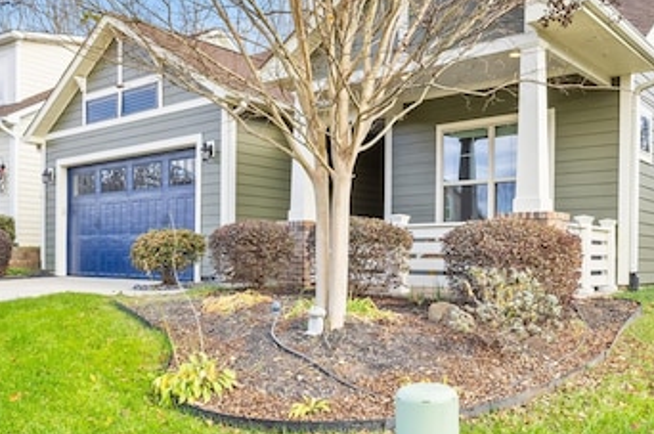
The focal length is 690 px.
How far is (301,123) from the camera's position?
585cm

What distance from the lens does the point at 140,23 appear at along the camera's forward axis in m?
5.26

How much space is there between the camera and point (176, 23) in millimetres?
5450

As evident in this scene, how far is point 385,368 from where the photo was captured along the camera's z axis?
198 inches

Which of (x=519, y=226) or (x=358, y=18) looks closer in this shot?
(x=358, y=18)

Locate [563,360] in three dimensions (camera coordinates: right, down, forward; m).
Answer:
(1.75, 1.06, 5.29)

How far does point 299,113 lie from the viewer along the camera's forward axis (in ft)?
19.4

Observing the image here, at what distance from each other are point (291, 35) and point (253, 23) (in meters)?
0.46

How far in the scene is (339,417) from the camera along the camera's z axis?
4.22 metres

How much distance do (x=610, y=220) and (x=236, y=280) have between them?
15.8ft

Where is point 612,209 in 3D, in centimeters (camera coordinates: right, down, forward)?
(366, -11, 905)

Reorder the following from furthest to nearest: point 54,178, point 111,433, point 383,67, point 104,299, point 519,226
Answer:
1. point 54,178
2. point 104,299
3. point 519,226
4. point 383,67
5. point 111,433

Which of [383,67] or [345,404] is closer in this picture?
[345,404]

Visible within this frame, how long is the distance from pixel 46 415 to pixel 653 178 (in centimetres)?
844

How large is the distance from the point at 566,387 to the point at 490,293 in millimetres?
1033

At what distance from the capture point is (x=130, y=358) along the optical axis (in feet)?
18.3

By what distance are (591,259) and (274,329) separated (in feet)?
14.6

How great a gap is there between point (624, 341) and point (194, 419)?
3.71m

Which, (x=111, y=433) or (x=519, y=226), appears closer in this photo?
(x=111, y=433)

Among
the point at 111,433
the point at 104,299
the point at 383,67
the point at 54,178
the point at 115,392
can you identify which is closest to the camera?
the point at 111,433

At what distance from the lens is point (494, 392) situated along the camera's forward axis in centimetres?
459

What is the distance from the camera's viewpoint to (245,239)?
8.69m

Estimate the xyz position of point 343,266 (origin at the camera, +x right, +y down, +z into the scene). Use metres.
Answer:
(0.13, 0.40, 5.67)
